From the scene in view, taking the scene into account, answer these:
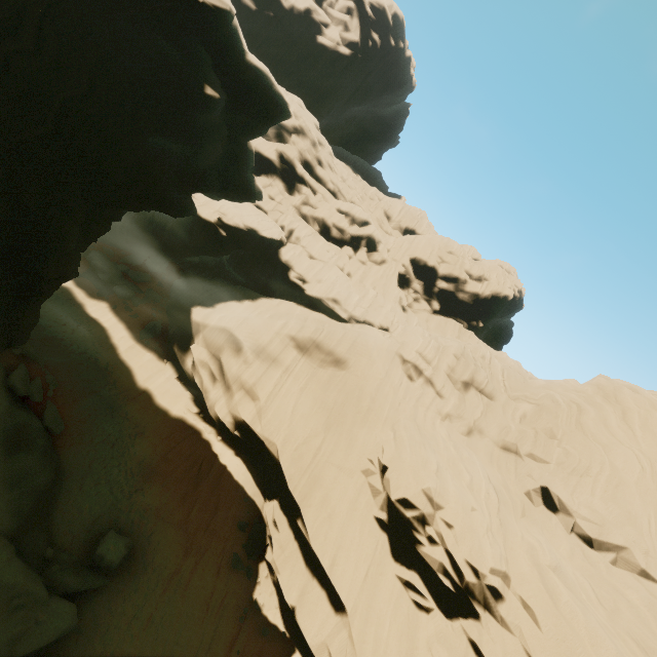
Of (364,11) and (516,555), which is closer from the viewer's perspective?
(516,555)

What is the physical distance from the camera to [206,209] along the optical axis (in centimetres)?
2480

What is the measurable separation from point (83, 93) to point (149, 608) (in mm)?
19088

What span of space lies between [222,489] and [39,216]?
51.0 ft

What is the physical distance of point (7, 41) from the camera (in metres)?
8.66

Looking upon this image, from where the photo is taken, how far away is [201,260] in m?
34.2

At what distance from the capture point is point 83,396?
59.6 feet

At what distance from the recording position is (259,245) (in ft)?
95.7

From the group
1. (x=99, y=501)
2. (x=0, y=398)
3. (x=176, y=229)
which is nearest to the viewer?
(x=0, y=398)

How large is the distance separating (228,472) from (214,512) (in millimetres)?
2297

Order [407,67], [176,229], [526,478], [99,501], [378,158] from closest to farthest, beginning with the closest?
[99,501] < [526,478] < [176,229] < [407,67] < [378,158]

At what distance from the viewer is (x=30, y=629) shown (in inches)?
385

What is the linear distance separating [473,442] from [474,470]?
11.2 ft

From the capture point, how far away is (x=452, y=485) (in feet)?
54.9

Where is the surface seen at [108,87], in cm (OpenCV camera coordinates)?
(-660, -722, 985)

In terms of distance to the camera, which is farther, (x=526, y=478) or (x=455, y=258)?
(x=455, y=258)

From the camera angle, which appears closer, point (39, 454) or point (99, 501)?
point (39, 454)

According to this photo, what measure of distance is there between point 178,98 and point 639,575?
28.1m

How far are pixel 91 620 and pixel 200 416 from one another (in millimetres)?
11455

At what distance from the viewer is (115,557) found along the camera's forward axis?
1333 cm

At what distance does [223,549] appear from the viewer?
55.5ft

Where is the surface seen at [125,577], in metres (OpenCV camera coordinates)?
(-8.57, 10.53, 13.89)

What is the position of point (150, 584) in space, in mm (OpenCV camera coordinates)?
(-7747, 11141, 14289)
